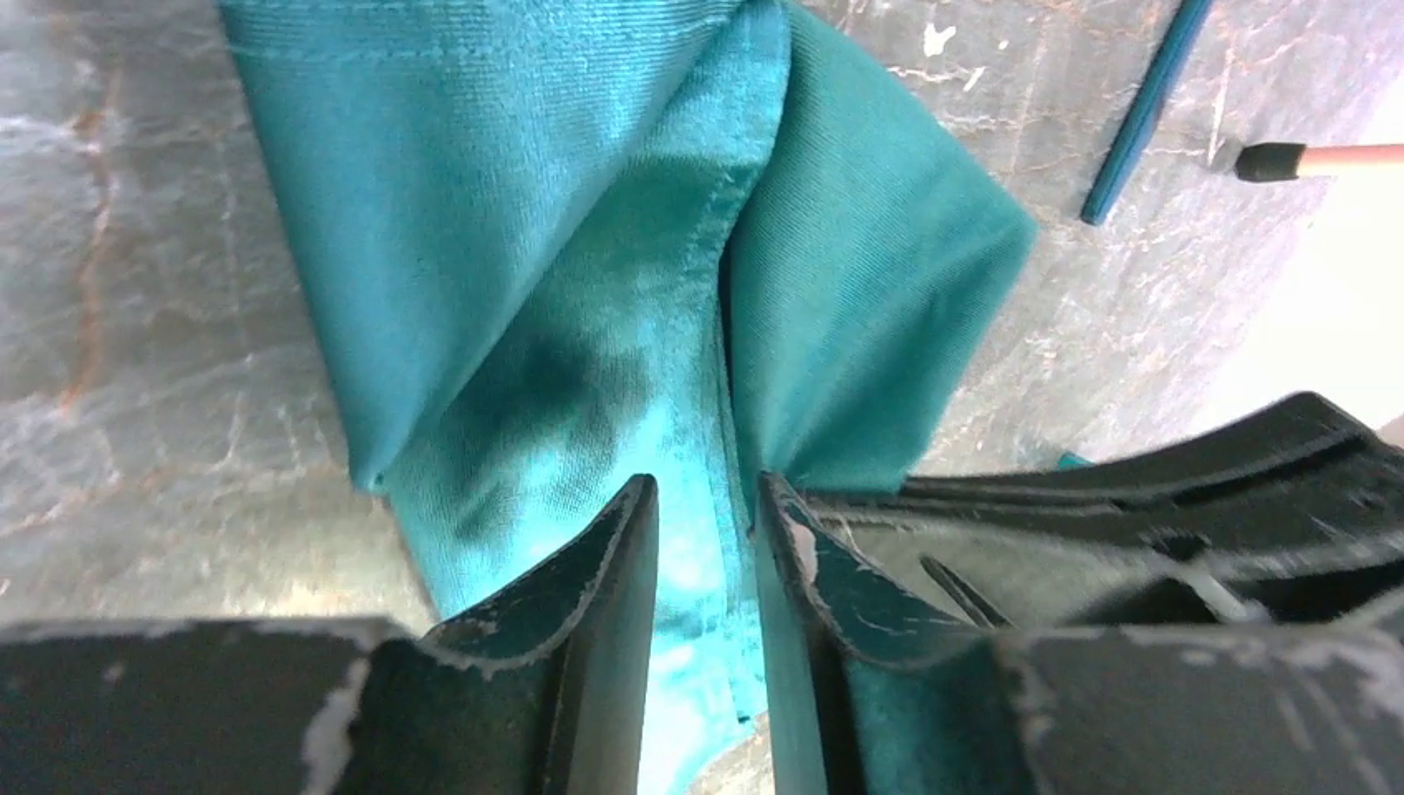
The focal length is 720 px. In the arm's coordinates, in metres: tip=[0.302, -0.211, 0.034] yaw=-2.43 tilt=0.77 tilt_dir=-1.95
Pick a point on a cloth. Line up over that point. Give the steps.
Cloth: at (659, 247)
Where the gripper would land: (664, 460)
Gap right in the image: about 0.001 m
Gap up in the image: about 0.050 m
Image right, in the arm's axes = (cos(yaw), sin(yaw)) = (cos(-2.43), sin(-2.43)) = (-0.757, -0.653)
Image up, in the arm's axes = (-sin(yaw), cos(yaw)) = (0.653, -0.757)
Move = gap right * image right + gap up * image up = 0.001 * (-0.757, -0.653) + 0.050 * (0.653, -0.757) = (0.032, -0.039) m
Target = tip + move = (0.302, -0.211) + (0.032, -0.039) = (0.334, -0.250) m
Length of the move = sqrt(0.032^2 + (-0.039)^2) = 0.050 m
Lined up to begin with (within 0.02 m)? 0.050 >= 0.02, so no
